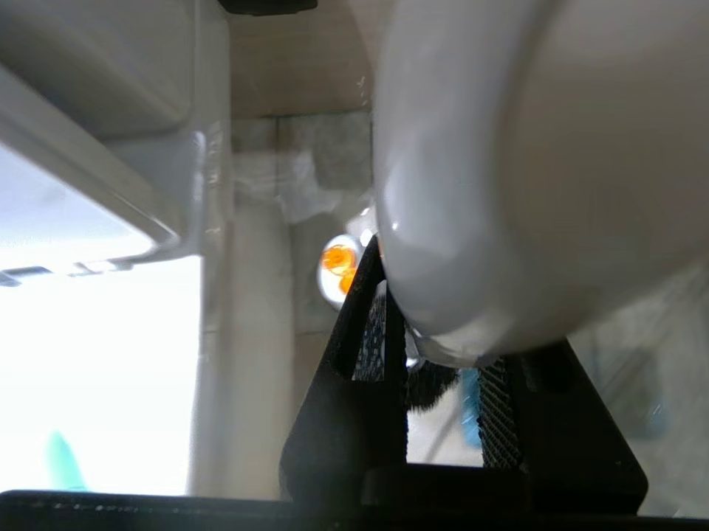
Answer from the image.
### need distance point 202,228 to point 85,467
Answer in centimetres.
17.2 cm

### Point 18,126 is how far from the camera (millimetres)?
207 mm

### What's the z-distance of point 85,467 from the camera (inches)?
12.6 in

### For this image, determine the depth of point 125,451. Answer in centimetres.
31.7 cm

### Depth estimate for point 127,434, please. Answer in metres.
0.319 m

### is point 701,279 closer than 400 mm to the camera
no

